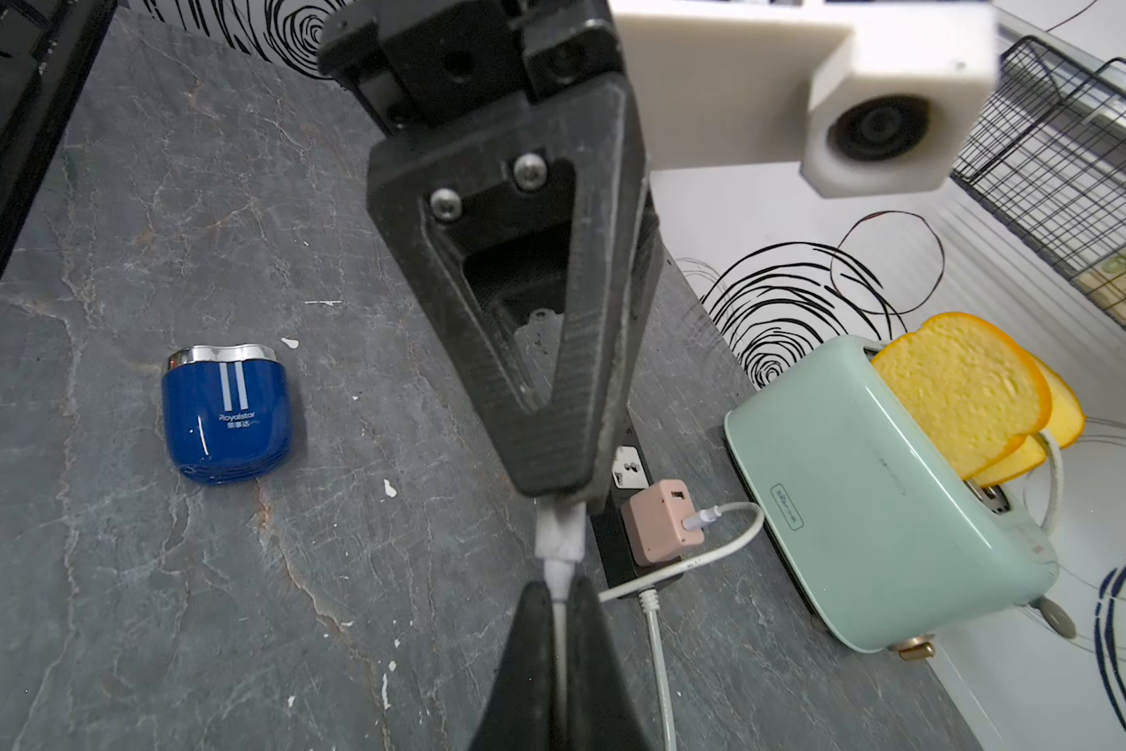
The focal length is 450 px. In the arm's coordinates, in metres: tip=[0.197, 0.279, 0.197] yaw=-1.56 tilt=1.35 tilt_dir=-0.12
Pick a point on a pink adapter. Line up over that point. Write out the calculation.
Pink adapter: pixel (658, 519)
Going straight down, the gripper lands: below the image
Offset right in the image ≈ 0.141 m
Offset up in the image ≈ 0.114 m
Image right, in the arm's axes = (cos(yaw), sin(yaw)) = (cos(-1.56), sin(-1.56)) = (0.011, -1.000)
Image up, in the arm's axes = (-sin(yaw), cos(yaw)) = (1.000, 0.011)
Move = offset right * image right + offset up * image up = 0.141 * (0.011, -1.000) + 0.114 * (1.000, 0.011) = (0.116, -0.140) m
Goal = tip + move = (0.197, 0.279) + (0.116, -0.140) = (0.313, 0.139) m
Distance to move = sqrt(0.116^2 + (-0.140)^2) = 0.182 m
Lined up already (within 0.02 m)? 0.182 >= 0.02, so no
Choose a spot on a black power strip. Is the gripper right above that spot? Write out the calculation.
Black power strip: pixel (621, 563)
Going straight down, the gripper lands: below the image
Offset right in the image ≈ 0.142 m
Offset up in the image ≈ 0.106 m
Image right, in the arm's axes = (cos(yaw), sin(yaw)) = (cos(-1.56), sin(-1.56)) = (0.011, -1.000)
Image up, in the arm's axes = (-sin(yaw), cos(yaw)) = (1.000, 0.011)
Move = offset right * image right + offset up * image up = 0.142 * (0.011, -1.000) + 0.106 * (1.000, 0.011) = (0.108, -0.141) m
Goal = tip + move = (0.197, 0.279) + (0.108, -0.141) = (0.305, 0.138) m
Distance to move = sqrt(0.108^2 + (-0.141)^2) = 0.178 m
Lined up (within 0.02 m)? 0.178 >= 0.02, so no
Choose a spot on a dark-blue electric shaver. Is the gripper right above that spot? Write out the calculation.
Dark-blue electric shaver: pixel (226, 418)
Going straight down, the gripper lands: below the image
Offset right in the image ≈ -0.110 m
Offset up in the image ≈ 0.110 m
Image right, in the arm's axes = (cos(yaw), sin(yaw)) = (cos(-1.56), sin(-1.56)) = (0.011, -1.000)
Image up, in the arm's axes = (-sin(yaw), cos(yaw)) = (1.000, 0.011)
Move = offset right * image right + offset up * image up = -0.110 * (0.011, -1.000) + 0.110 * (1.000, 0.011) = (0.109, 0.111) m
Goal = tip + move = (0.197, 0.279) + (0.109, 0.111) = (0.306, 0.390) m
Distance to move = sqrt(0.109^2 + 0.111^2) = 0.156 m
Lined up (within 0.02 m)? 0.156 >= 0.02, so no
